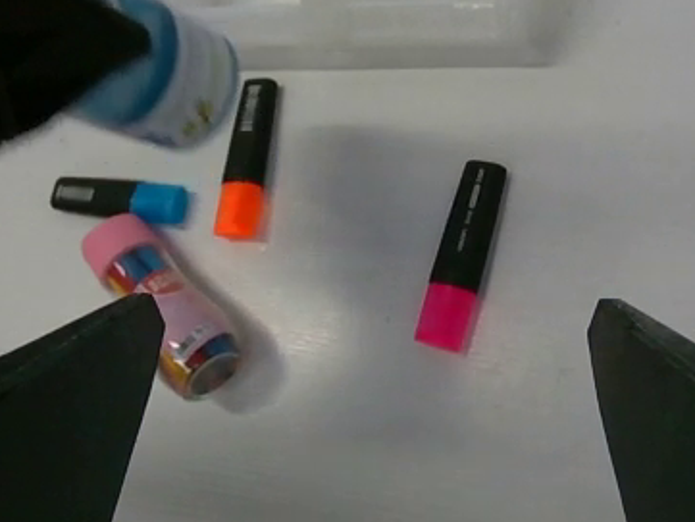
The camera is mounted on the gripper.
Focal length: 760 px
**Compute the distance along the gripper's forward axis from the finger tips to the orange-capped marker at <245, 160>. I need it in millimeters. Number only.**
242

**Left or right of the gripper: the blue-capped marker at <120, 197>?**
left

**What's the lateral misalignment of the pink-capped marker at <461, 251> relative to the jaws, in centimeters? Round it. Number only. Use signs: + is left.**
-4

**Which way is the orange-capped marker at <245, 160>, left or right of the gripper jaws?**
left

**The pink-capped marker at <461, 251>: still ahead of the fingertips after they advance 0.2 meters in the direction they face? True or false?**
False.

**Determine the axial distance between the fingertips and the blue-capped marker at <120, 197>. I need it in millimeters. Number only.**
239

